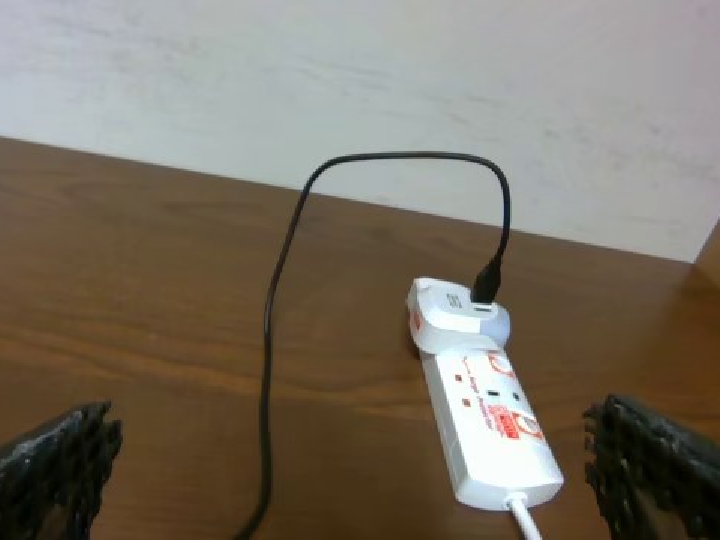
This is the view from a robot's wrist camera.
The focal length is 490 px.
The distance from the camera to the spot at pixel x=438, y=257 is 539 mm.
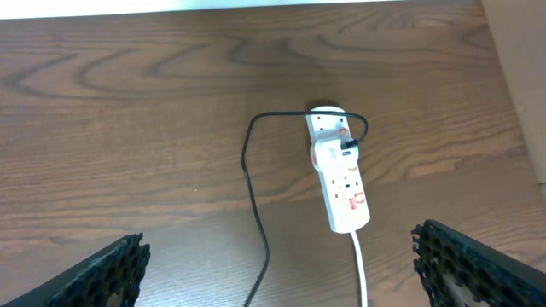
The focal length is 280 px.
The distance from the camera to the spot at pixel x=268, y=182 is 454 mm.
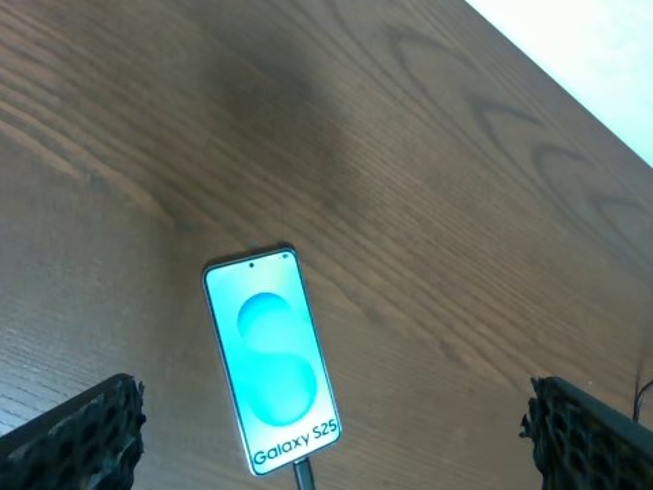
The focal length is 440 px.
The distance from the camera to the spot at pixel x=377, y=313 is 361 mm.
